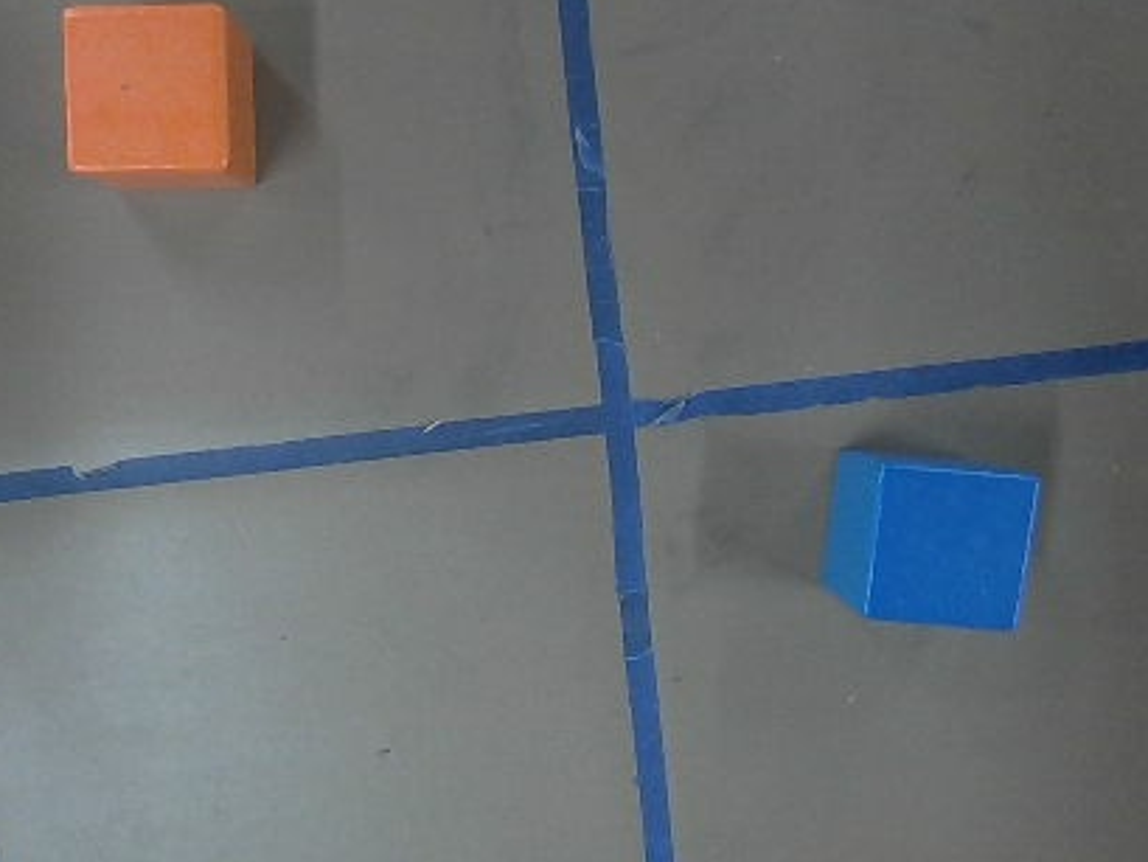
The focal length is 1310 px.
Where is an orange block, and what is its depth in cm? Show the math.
Location: (158, 71)
Edge pixels: (68, 95), (254, 95)
Span in the image = 254 - 68 = 186 px
Real span ≈ 5.7 cm
Depth = focal length * real span / span in the image = 1310 * 5.7 / 186 = 40.1 cm
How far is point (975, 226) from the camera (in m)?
0.435
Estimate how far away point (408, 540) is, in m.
0.455
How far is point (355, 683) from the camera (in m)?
0.462
